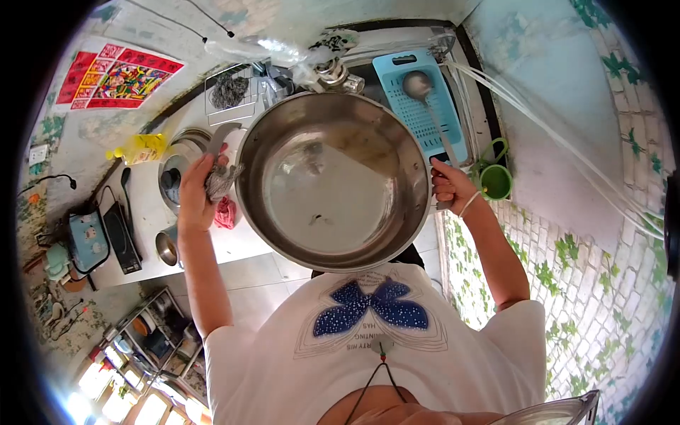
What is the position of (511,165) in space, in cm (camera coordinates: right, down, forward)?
(47.2, -17.6, 48.7)

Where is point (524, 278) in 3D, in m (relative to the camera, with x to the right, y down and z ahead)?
(0.309, 0.093, 0.286)

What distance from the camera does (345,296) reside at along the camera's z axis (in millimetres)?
305

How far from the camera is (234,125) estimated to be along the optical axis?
300 mm

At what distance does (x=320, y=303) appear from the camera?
289 mm

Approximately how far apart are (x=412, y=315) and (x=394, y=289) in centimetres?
6.9

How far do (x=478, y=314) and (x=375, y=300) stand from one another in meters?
1.037

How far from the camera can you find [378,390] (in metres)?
0.166

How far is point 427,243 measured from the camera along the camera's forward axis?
1.544 metres

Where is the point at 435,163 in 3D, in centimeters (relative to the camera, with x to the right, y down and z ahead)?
(16.4, -11.9, 38.2)

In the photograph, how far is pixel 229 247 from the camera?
26.94 inches

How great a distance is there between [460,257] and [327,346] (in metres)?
1.133

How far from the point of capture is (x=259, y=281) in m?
1.621

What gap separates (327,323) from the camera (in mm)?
253

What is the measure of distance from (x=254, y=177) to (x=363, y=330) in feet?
1.007

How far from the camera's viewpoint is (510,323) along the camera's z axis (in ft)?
0.687

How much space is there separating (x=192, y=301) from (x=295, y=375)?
0.707 ft
